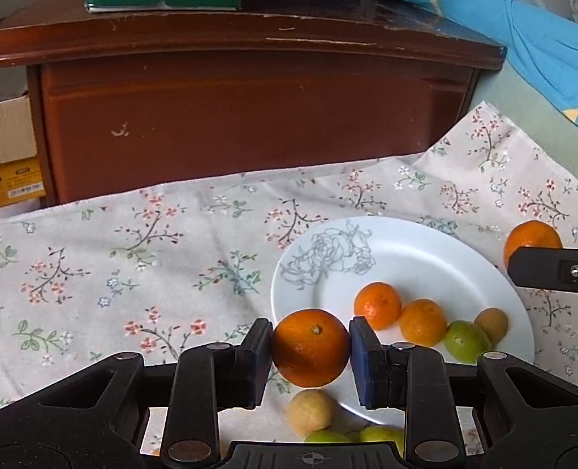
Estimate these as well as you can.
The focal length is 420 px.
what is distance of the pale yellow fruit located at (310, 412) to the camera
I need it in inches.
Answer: approx. 8.5 inches
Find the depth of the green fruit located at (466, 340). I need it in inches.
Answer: approx. 10.2 inches
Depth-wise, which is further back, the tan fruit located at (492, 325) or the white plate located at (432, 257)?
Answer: the white plate
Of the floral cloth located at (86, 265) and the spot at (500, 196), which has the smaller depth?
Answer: the floral cloth located at (86, 265)
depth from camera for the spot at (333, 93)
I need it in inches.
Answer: approx. 14.8 inches
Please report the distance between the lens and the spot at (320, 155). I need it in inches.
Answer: approx. 16.6 inches
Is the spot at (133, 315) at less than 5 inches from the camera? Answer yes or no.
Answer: no
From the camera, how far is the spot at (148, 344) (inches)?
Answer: approx. 10.2 inches
